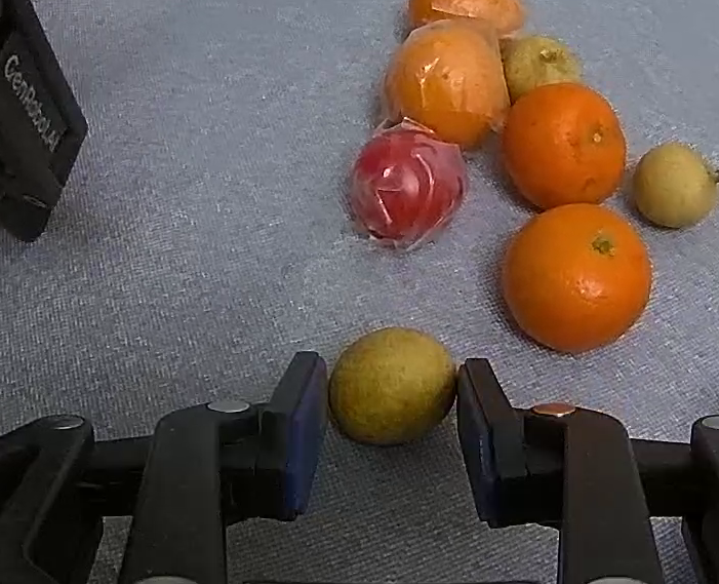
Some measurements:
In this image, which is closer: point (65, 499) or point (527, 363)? Point (65, 499), by the look of it.
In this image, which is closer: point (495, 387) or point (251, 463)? Point (251, 463), by the look of it.
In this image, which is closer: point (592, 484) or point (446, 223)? Point (592, 484), by the look of it.
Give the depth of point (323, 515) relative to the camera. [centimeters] Estimated at 17.0 centimeters.
